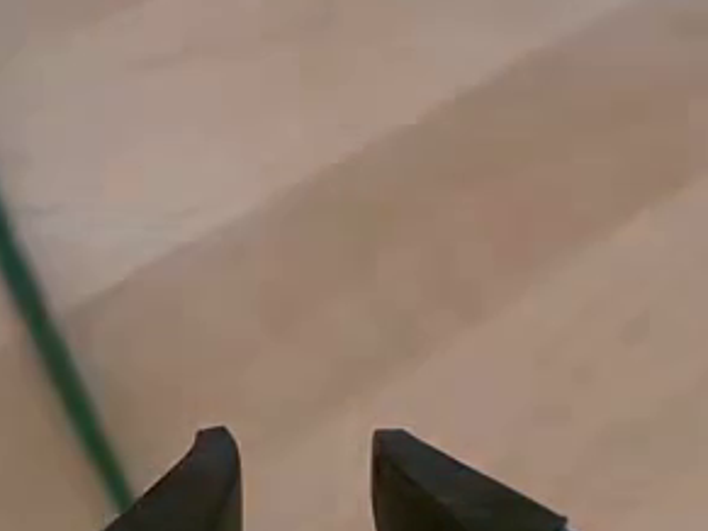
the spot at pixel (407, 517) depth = 9 cm.
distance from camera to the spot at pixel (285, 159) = 17 cm.
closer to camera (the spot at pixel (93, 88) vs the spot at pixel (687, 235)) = The spot at pixel (93, 88).
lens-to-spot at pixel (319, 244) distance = 18 cm.
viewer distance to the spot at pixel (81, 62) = 15 cm.
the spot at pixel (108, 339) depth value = 15 cm.
